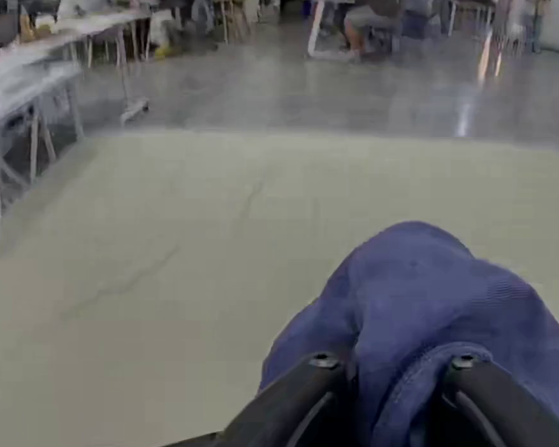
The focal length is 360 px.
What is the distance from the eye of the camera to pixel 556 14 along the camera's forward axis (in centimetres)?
475.1

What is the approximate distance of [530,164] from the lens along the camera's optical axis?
0.883 m

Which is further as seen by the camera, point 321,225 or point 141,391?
point 321,225

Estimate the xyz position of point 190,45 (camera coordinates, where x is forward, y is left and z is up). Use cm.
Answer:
(420.5, 123.8, 215.4)

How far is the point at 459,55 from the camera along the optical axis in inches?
165.97

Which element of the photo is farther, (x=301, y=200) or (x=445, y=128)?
(x=445, y=128)

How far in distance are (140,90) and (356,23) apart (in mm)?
2259

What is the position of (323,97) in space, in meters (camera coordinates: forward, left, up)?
(2.809, -0.328, 1.020)

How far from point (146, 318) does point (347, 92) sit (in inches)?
108.27

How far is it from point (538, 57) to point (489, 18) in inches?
49.72

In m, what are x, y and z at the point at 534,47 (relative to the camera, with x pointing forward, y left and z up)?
(5.018, -4.620, 3.319)

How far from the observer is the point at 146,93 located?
308.6 centimetres

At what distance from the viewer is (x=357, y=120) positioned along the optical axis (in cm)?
241.7

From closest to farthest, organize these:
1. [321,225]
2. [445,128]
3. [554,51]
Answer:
[321,225]
[445,128]
[554,51]

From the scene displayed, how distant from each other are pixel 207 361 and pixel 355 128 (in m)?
2.052

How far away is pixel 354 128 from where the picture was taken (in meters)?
2.319

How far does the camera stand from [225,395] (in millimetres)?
477

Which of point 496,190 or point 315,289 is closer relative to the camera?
point 315,289

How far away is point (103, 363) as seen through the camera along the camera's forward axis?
20.56 inches

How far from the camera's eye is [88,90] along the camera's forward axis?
3363 millimetres

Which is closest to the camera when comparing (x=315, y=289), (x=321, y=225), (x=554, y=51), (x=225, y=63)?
(x=315, y=289)

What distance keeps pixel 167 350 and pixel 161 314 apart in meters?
0.072

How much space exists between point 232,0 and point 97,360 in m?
5.259
